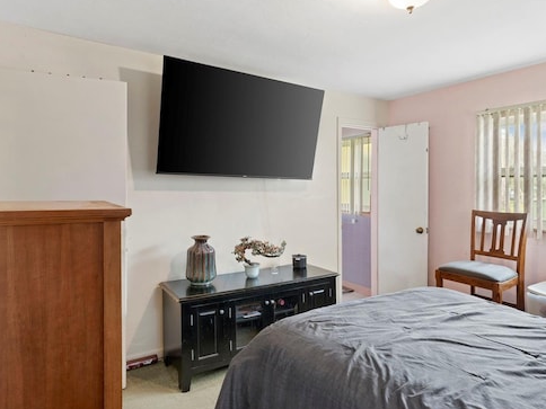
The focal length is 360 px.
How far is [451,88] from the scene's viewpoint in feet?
12.7

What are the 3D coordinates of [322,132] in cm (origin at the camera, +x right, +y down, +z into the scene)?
(53, -79, 393)

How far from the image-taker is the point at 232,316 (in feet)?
9.03

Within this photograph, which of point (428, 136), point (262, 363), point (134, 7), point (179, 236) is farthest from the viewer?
point (428, 136)

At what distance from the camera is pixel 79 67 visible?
262cm

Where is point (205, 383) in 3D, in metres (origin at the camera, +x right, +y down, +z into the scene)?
(-0.49, 1.30, 2.66)

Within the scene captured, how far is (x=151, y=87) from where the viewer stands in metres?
2.90

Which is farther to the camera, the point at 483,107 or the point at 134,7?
the point at 483,107

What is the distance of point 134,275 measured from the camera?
9.39ft

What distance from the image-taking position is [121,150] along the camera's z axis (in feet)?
8.34

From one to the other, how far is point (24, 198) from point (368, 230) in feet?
12.8

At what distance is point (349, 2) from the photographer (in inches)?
83.3

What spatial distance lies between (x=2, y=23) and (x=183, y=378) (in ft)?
8.77

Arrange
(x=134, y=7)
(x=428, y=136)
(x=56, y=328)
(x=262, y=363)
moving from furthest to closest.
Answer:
(x=428, y=136)
(x=134, y=7)
(x=262, y=363)
(x=56, y=328)

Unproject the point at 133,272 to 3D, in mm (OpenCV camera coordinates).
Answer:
(-1097, 531, 2855)

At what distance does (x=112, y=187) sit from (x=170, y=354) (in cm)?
136

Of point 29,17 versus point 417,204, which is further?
point 417,204

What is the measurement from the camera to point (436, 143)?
13.2ft

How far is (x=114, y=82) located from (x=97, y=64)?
1.03ft

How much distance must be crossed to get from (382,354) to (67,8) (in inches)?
100

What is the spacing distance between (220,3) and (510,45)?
2225 millimetres

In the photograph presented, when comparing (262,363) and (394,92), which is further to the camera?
(394,92)

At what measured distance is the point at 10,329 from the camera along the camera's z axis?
0.93 m
